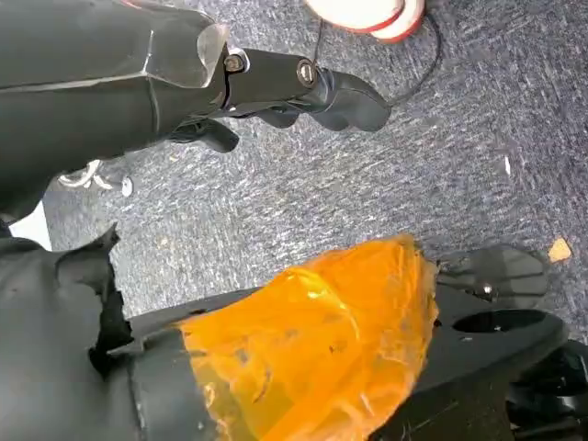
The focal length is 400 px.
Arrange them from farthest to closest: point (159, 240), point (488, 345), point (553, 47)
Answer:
point (159, 240) → point (553, 47) → point (488, 345)

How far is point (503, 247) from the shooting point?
523 millimetres

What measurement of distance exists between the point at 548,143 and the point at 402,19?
0.824ft

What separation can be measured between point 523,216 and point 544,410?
1.297ft

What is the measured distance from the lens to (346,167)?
0.64 m

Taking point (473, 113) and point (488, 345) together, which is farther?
point (473, 113)

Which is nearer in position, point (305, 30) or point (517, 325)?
point (517, 325)

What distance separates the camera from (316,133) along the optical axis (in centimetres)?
67.0

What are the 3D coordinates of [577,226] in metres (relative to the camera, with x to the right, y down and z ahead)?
(0.346, 0.007, 0.481)

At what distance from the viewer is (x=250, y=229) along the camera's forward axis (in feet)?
2.49

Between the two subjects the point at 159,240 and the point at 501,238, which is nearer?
the point at 501,238

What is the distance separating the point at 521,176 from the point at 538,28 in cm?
18.4

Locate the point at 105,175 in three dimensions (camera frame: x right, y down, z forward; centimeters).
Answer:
(-48.8, -11.5, 100.6)

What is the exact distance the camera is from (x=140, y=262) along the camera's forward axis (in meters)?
0.95

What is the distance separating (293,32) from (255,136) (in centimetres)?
19.1

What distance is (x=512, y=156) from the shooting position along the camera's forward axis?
514 mm

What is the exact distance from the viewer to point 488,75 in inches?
20.63

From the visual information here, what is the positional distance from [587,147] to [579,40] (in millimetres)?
127

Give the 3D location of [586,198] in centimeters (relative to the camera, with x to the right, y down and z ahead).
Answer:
(35.2, -2.6, 47.4)

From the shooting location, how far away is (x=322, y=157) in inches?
26.28

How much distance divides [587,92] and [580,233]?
6.64 inches

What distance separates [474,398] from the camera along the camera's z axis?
0.466 ft

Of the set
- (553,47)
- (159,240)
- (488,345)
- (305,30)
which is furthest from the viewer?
(159,240)
